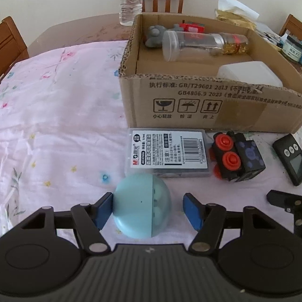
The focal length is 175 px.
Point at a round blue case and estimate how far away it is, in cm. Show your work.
Position in the image: (142, 206)
Edges: (113, 205), (171, 205)
Size in pixels = 171 - 113 = 58 px
True size ~ 4.7 cm
Distance from the camera = focal length * true size / size in pixels = 175 * 4.7 / 58 = 14.2 cm
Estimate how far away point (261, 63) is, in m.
0.189
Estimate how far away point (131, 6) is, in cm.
32.6
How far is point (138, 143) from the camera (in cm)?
17.7
